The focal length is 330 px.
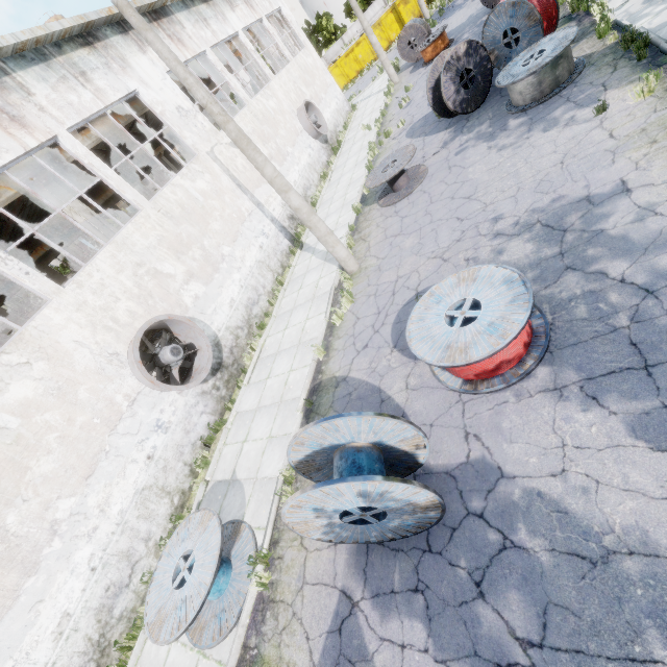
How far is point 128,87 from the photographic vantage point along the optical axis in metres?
11.5

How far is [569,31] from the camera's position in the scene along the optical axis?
8.95 metres

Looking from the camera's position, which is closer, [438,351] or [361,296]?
[438,351]

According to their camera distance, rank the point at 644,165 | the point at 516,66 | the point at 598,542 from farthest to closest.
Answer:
the point at 516,66
the point at 644,165
the point at 598,542

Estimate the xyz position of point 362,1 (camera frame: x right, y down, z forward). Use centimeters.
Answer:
(338, -3910, 3928)

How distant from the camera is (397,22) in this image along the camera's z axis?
109ft

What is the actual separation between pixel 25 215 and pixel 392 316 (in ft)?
79.0

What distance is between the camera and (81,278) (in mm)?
8664

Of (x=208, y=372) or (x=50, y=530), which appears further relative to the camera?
(x=208, y=372)

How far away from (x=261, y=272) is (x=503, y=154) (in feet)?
30.4

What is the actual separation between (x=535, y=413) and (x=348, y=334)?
4929mm

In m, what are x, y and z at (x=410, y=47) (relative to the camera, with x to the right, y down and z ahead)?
(5.14, -19.19, 22.38)

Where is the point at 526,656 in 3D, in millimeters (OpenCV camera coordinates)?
(1971, 3289, 3400)

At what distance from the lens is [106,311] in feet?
29.2

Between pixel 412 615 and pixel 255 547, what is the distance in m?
3.42

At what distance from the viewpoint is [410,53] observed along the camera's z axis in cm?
2253

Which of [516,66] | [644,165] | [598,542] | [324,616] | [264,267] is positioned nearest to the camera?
[598,542]

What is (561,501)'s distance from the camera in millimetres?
3949

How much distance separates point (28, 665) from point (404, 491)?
8.10 meters

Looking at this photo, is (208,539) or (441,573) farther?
(208,539)

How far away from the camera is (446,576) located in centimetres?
424

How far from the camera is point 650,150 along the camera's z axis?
6090 millimetres

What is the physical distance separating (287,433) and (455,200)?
772 centimetres
